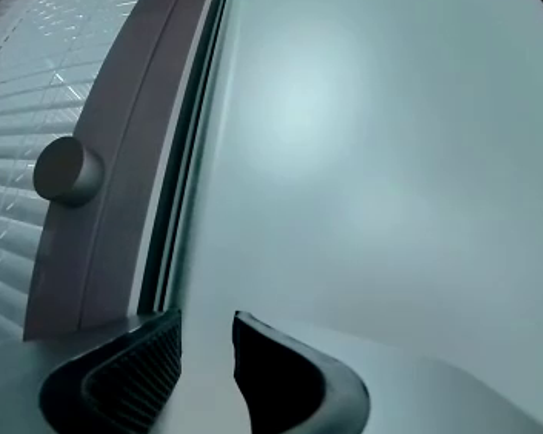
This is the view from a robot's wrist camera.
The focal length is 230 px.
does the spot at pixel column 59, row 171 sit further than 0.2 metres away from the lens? no
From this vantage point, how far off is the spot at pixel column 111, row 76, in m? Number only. 0.102
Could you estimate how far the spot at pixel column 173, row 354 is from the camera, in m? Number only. 0.090
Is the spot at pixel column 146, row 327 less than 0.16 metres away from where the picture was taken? yes
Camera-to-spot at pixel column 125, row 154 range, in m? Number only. 0.095
